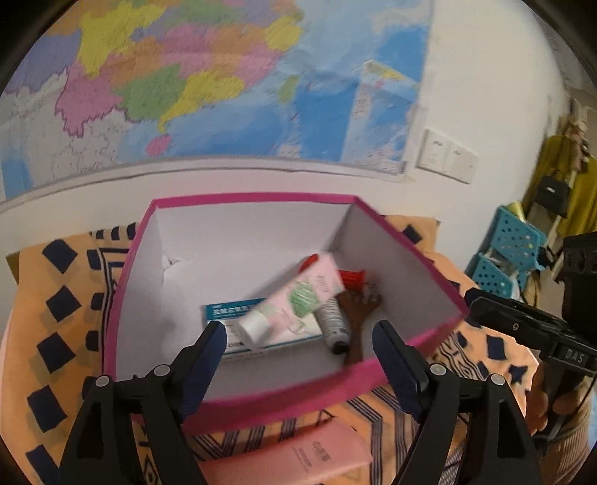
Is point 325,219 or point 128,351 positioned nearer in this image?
point 128,351

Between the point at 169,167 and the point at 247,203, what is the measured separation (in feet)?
0.41

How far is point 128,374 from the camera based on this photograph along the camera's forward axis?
0.349 ft

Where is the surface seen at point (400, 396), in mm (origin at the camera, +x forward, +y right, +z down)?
(72, 39, 52)

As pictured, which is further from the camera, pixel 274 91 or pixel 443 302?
pixel 274 91

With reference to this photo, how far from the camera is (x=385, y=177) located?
0.39 meters

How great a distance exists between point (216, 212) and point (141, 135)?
0.509ft

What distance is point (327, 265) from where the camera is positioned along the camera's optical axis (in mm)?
276

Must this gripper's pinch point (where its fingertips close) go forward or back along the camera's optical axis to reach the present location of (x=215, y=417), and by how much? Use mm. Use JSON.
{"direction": "back", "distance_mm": 22}

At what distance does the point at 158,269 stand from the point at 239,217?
12.8 centimetres

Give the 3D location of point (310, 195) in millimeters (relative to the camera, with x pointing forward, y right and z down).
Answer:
(309, 15, -93)

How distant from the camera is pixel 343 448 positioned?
146mm

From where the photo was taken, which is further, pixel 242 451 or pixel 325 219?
pixel 325 219

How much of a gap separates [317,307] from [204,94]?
0.30m

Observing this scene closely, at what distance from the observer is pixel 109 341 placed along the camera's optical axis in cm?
10.0

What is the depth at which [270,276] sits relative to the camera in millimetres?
318

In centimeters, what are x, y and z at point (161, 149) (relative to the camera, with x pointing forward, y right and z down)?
(23.5, -18.1, -14.9)

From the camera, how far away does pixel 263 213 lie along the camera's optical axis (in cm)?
30.3

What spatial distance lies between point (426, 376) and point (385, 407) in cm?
18.3

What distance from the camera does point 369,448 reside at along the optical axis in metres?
0.16

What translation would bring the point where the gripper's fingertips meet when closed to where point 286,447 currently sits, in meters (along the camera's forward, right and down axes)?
(0.014, -0.010, 0.118)

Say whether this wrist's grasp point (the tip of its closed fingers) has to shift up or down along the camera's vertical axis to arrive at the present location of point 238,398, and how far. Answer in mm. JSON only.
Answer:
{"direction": "down", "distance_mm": 32}

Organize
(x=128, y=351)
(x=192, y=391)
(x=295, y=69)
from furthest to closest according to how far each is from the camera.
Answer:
(x=295, y=69) > (x=128, y=351) > (x=192, y=391)

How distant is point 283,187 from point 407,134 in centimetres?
25.2

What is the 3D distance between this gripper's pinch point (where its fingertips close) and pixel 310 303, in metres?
0.12

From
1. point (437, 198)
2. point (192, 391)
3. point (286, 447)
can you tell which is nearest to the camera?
point (192, 391)

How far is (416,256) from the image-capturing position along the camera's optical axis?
238 mm
